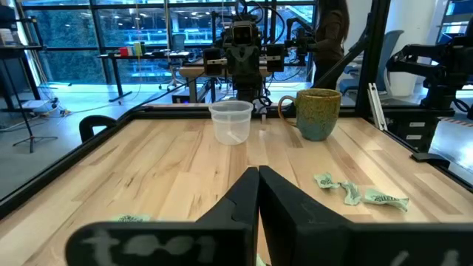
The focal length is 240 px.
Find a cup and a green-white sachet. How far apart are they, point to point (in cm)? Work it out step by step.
Cup: pixel (318, 102), depth ≈ 53.4 cm
Green-white sachet: pixel (375, 198), depth ≈ 37.3 cm
Gap in the image plane ≈ 17.7 cm
Depth gap = 53.4 − 37.3 = 16.1 cm
Distance = √(gap in the image plane² + depth gap²) = √(17.7² + 16.1²) = 23.9 cm
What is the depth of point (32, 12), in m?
4.08
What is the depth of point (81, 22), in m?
4.14
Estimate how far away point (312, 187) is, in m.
0.41
